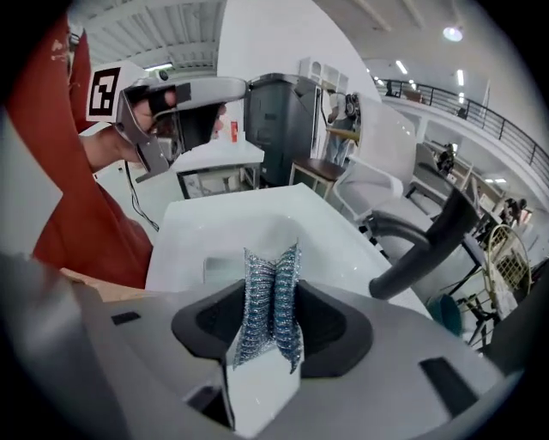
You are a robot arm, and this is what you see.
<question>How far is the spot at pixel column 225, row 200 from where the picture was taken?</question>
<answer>12.3 inches</answer>
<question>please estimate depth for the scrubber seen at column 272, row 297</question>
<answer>3.5 inches</answer>
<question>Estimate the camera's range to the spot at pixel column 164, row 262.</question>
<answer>6.5 inches</answer>
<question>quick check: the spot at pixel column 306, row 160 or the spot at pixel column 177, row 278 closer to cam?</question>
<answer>the spot at pixel column 177, row 278</answer>
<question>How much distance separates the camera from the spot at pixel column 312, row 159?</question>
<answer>37.4 inches</answer>
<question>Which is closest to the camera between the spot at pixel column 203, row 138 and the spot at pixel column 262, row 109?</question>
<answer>the spot at pixel column 203, row 138</answer>
